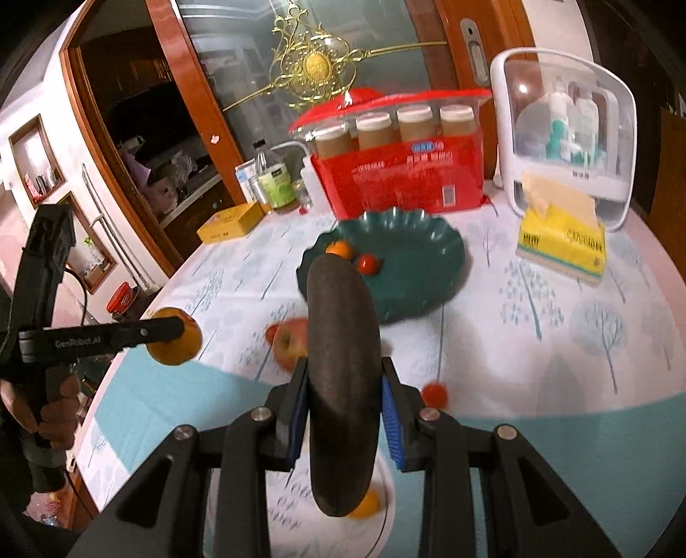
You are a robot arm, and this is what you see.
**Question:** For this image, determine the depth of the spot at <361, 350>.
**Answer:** 10.5 cm

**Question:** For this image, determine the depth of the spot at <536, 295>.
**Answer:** 26.2 cm

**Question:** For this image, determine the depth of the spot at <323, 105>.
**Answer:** 34.8 cm

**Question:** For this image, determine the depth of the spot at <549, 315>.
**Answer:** 23.8 cm

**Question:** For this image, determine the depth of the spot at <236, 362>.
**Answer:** 33.2 cm

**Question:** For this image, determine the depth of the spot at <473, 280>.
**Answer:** 31.2 cm

